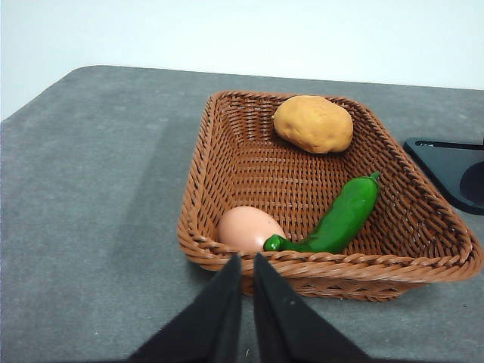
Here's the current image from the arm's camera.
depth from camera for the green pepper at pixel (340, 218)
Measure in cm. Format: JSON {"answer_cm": 27.3}
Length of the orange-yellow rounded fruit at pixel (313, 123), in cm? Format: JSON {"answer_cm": 9.1}
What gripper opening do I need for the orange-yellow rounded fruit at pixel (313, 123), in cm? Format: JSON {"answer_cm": 6.4}
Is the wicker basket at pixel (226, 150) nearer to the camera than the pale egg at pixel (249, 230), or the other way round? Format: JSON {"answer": "pale egg"}
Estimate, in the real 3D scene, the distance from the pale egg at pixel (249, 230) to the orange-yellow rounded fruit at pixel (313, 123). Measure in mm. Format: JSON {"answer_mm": 182}
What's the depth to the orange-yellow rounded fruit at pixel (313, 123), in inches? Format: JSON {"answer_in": 14.8}
